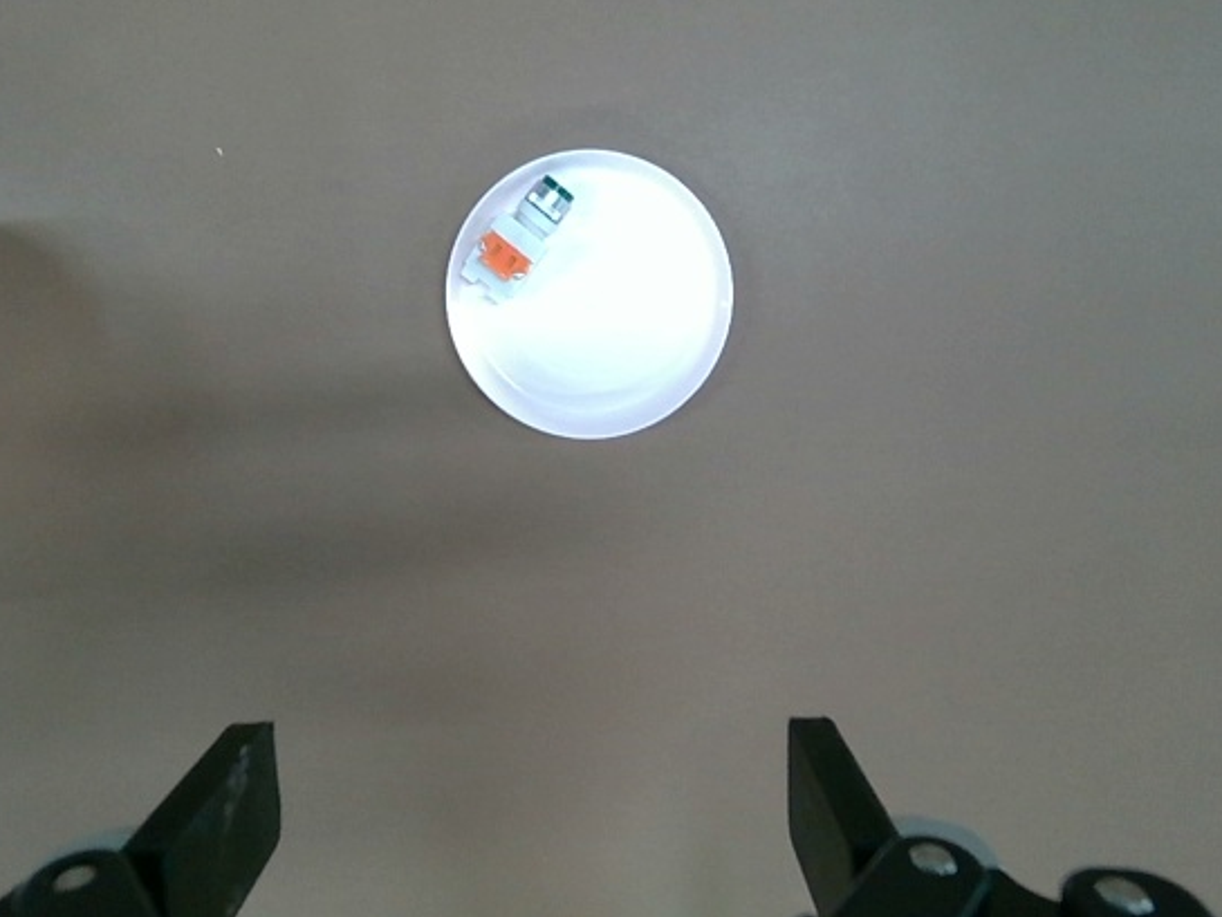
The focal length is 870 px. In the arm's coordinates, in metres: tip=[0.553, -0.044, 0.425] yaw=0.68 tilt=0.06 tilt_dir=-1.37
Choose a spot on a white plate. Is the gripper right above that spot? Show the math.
White plate: pixel (613, 332)
Where the gripper would land: (584, 405)
Error right in the picture ~ 0.020 m
Error up in the picture ~ 0.048 m
Picture right, in the arm's axes = (cos(yaw), sin(yaw)) = (cos(0.68), sin(0.68)) = (0.778, 0.629)
Picture up, in the arm's axes = (-sin(yaw), cos(yaw)) = (-0.629, 0.778)
Move = error right * picture right + error up * picture up = 0.020 * (0.778, 0.629) + 0.048 * (-0.629, 0.778) = (-0.015, 0.050) m
New position = tip + move = (0.553, -0.044) + (-0.015, 0.050) = (0.538, 0.006) m
Length of the move = sqrt((-0.015)**2 + 0.050**2) = 0.052 m
Lined up (within 0.02 m)? 0.052 >= 0.02, so no
